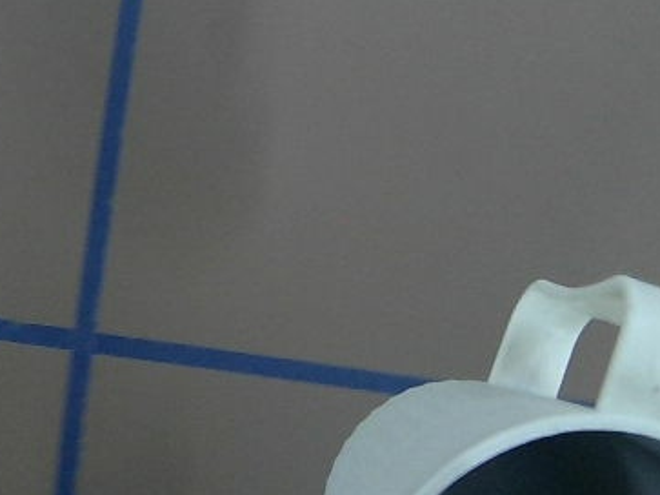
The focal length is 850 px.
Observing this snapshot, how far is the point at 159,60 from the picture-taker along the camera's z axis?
0.389 m

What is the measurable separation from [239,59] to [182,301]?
0.116 metres

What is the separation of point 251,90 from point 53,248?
4.63 inches

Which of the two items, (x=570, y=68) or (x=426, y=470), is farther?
(x=570, y=68)

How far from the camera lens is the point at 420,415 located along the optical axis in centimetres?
19.3

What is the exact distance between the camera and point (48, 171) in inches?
15.16

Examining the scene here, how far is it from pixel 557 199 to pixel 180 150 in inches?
7.13

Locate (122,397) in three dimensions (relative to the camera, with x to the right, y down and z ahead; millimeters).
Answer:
(-96, 69, 392)

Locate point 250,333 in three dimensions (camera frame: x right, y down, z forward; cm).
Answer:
(-3.7, 4.0, 39.7)

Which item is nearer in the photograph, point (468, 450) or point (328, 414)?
point (468, 450)

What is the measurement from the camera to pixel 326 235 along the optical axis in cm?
39.9

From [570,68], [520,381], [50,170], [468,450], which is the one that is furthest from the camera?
[570,68]

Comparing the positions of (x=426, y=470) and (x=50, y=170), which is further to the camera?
(x=50, y=170)

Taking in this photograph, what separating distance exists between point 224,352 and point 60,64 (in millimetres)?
154

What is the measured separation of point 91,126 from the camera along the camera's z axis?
1.268ft

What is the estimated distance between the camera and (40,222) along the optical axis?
385 millimetres

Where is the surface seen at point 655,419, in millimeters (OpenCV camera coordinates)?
(64, 34, 172)

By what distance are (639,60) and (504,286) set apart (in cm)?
12.9

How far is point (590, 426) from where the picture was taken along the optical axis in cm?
16.6

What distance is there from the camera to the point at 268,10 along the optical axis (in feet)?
1.291

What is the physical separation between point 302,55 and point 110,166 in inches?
4.11

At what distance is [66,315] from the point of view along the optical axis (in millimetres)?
388

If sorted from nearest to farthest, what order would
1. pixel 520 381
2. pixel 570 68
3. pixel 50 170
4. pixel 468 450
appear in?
1. pixel 468 450
2. pixel 520 381
3. pixel 50 170
4. pixel 570 68
